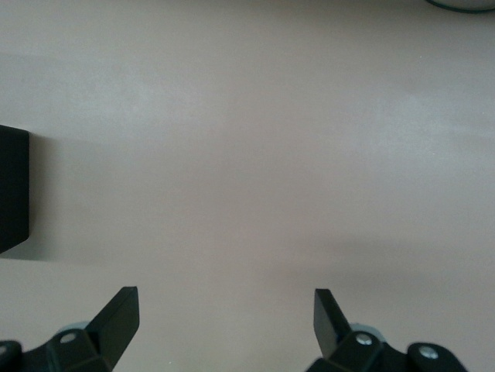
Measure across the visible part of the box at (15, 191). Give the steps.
True size ~ 22.0 cm
Edges: (15, 128), (15, 246)
Size in pixels = 246 - 128 = 118 px
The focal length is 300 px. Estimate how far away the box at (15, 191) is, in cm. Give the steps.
Depth = focal length * true size / size in pixels = 300 * 22.0 / 118 = 55.9 cm
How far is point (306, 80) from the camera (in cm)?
58.2
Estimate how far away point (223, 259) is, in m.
0.62
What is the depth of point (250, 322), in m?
0.64
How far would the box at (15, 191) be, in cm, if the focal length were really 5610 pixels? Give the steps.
Depth = focal length * true size / size in pixels = 5610 * 22.0 / 118 = 1045.9 cm
